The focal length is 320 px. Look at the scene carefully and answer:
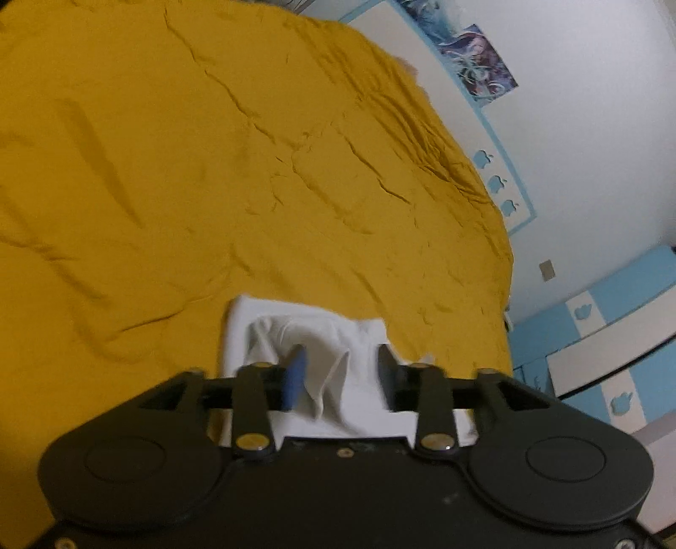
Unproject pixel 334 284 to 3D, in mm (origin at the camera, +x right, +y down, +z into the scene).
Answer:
(-10, 5, 304)

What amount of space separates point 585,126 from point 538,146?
0.338 metres

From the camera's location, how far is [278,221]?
277 mm

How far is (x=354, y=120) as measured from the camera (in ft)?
2.342

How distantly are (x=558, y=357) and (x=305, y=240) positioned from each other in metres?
1.959

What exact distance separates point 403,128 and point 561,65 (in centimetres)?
100.1

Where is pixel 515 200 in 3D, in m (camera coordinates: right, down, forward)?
(0.892, -0.408, 1.462)

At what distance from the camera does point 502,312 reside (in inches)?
50.16

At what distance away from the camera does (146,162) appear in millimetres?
181

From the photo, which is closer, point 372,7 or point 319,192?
point 319,192

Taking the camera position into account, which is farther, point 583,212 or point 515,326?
point 515,326

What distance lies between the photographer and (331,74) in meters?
0.724

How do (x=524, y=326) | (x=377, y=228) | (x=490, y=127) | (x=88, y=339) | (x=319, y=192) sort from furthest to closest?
1. (x=524, y=326)
2. (x=490, y=127)
3. (x=377, y=228)
4. (x=319, y=192)
5. (x=88, y=339)

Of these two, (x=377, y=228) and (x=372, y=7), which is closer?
(x=377, y=228)

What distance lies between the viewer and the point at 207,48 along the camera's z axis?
0.279 m

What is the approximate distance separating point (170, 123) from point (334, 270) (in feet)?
0.677

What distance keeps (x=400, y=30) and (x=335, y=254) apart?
1.288 m

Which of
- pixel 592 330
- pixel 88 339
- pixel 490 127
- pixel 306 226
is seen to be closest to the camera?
pixel 88 339

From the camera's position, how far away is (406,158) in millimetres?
994

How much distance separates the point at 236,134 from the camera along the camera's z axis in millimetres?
276

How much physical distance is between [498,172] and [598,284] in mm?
1189

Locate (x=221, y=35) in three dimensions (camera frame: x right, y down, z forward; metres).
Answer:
(-0.170, -0.336, 0.318)

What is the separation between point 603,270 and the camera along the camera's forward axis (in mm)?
1659
